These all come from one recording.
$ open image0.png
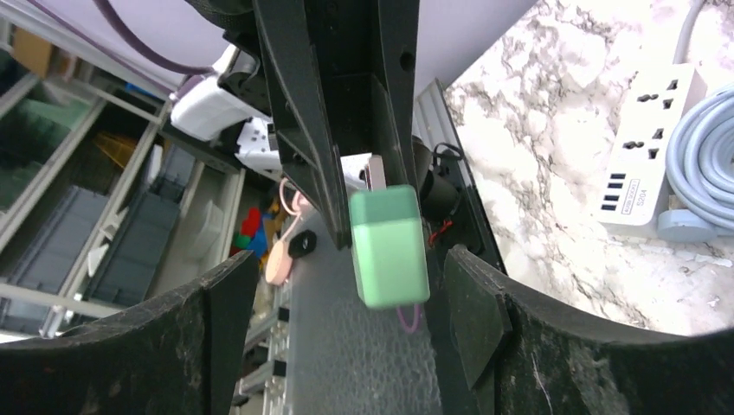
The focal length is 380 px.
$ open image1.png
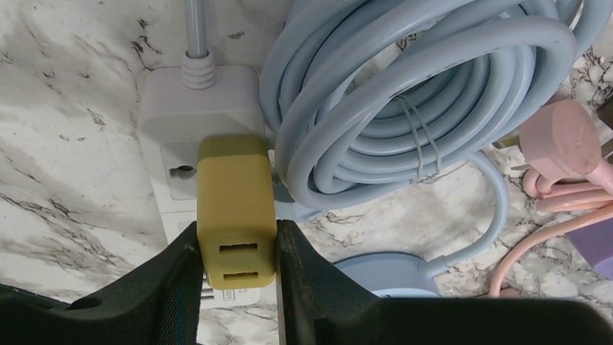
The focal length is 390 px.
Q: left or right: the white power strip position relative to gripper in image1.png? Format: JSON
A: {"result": "left"}
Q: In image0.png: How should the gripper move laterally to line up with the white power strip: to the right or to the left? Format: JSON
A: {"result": "right"}
